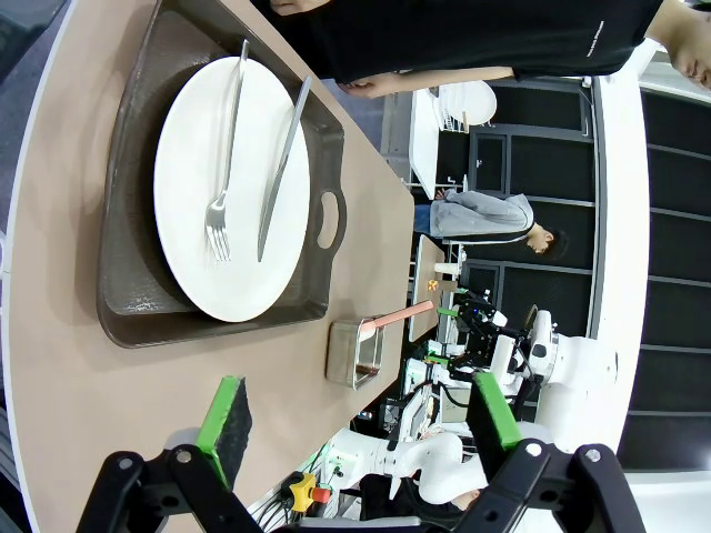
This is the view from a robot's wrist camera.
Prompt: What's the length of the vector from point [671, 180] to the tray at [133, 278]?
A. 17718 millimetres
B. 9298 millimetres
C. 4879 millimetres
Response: C

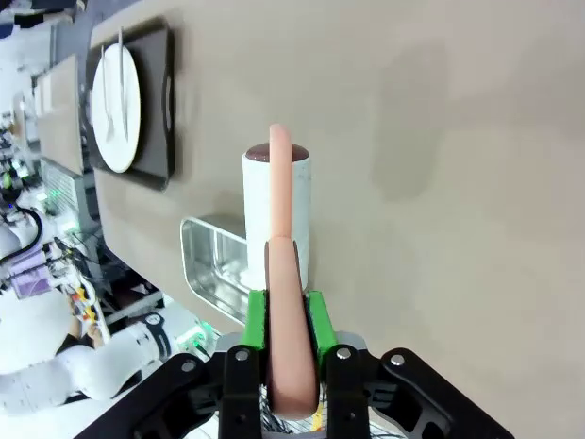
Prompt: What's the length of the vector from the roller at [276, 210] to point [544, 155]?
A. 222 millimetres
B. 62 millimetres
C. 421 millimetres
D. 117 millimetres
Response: A

